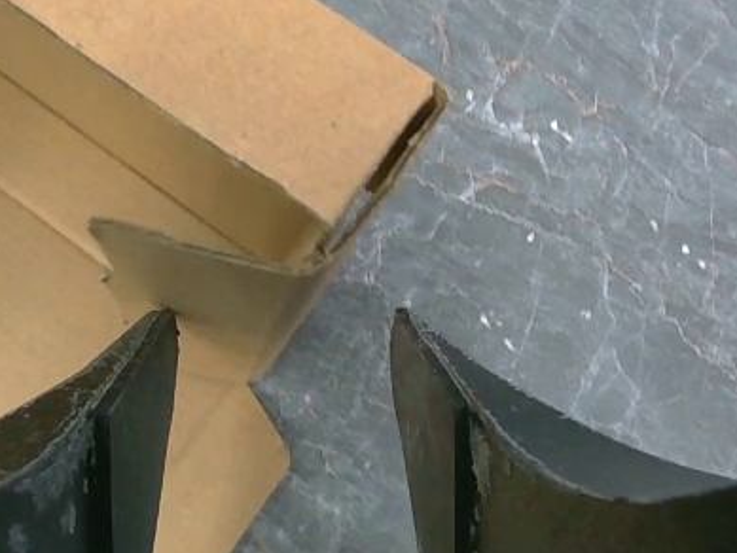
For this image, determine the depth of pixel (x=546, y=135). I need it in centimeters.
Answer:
26.0 centimeters
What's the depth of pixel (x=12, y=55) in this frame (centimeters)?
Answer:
20.2 centimeters
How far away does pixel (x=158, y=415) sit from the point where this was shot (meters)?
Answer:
0.129 meters
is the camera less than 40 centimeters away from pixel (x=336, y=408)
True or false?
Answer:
true
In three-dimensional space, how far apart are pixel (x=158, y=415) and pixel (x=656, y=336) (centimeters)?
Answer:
17.9 centimeters
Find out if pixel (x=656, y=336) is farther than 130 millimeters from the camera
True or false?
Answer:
true
